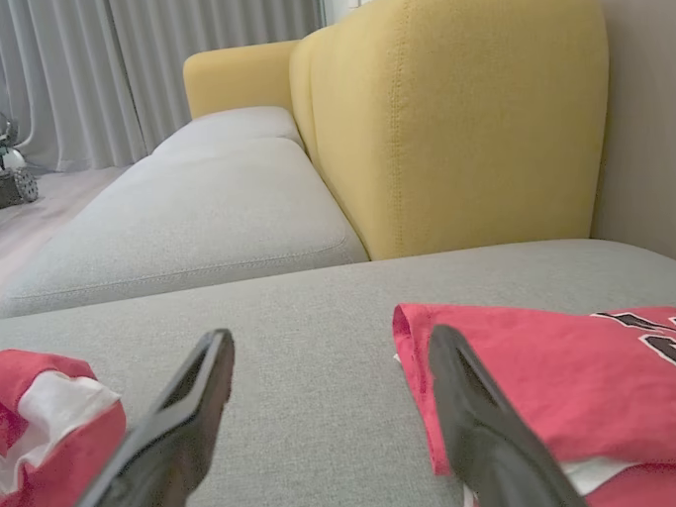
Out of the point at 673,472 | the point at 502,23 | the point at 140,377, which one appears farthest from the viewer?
the point at 502,23

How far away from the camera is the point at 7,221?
251.1 cm

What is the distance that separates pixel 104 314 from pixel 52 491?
27.1 cm

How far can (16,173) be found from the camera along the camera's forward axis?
112.26 inches

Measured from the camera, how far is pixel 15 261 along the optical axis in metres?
1.901

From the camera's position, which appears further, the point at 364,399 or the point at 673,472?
the point at 364,399

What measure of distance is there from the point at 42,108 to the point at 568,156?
13.158ft

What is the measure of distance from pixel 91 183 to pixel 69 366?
130.49 inches

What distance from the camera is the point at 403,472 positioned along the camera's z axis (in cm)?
25.8

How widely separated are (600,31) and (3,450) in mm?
724

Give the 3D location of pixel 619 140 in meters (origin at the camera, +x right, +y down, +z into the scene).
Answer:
(0.371, -0.149, 0.667)

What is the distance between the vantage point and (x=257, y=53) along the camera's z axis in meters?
2.885

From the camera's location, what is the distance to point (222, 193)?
93.4 cm

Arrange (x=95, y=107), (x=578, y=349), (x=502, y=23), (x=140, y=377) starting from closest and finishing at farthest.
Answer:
(x=578, y=349) → (x=140, y=377) → (x=502, y=23) → (x=95, y=107)

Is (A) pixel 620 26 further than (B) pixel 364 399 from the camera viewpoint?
Yes

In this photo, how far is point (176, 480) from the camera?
2.87 inches

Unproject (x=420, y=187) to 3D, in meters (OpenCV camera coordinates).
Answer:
(0.108, -0.086, 0.660)

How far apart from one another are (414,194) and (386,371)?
1.222 ft

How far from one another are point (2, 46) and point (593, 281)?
427.2cm

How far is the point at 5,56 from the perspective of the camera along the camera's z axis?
3.510 m

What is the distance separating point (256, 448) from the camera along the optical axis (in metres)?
0.280

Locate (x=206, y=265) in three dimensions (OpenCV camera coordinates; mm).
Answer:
(-189, 18, 698)

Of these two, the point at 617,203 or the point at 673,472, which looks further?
the point at 617,203
